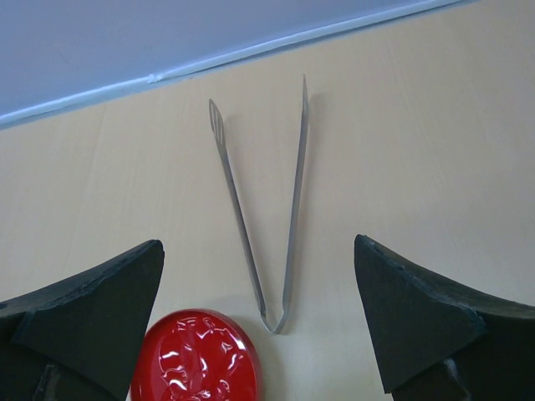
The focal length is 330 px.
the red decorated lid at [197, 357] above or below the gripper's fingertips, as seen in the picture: below
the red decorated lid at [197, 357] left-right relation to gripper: left
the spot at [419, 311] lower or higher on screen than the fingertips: lower
